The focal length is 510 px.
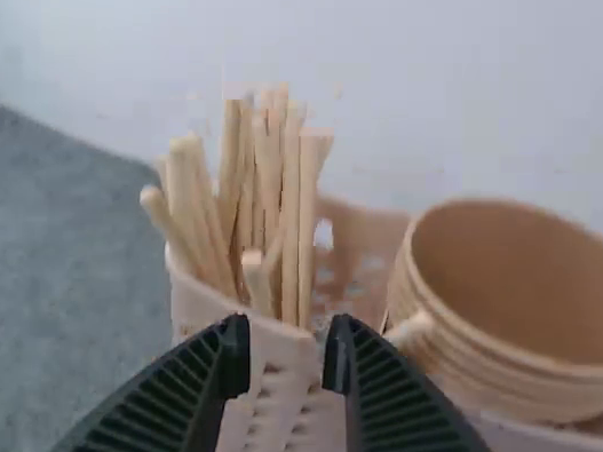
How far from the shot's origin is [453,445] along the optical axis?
8.2 cm

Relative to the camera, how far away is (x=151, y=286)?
339 mm

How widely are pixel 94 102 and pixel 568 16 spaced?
35.2 centimetres

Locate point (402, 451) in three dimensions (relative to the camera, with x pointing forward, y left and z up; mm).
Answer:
(82, -16, -36)

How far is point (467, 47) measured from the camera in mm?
297

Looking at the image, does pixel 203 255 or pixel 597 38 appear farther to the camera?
pixel 597 38

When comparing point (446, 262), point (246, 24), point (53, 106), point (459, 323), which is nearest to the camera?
point (459, 323)

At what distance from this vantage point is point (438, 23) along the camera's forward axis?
0.29 m

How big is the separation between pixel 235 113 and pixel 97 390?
0.19 metres

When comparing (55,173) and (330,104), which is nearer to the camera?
(330,104)

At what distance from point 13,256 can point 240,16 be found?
215 millimetres

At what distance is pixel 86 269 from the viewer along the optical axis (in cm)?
33.7

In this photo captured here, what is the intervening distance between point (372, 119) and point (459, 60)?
67mm

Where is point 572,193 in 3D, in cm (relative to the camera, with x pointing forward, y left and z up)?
(32.2, -16.7, 2.0)

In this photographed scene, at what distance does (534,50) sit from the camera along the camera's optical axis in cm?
28.5

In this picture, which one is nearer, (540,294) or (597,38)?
(540,294)

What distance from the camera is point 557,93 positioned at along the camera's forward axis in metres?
0.29

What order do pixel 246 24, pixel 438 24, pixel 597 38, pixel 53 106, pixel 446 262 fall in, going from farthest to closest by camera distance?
pixel 53 106, pixel 246 24, pixel 438 24, pixel 597 38, pixel 446 262

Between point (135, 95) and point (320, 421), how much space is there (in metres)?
0.32

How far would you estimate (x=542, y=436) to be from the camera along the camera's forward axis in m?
0.14

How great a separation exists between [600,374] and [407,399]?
2.55 inches

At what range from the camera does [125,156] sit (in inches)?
17.23

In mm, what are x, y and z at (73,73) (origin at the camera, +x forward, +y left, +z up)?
(423, 187, 125)
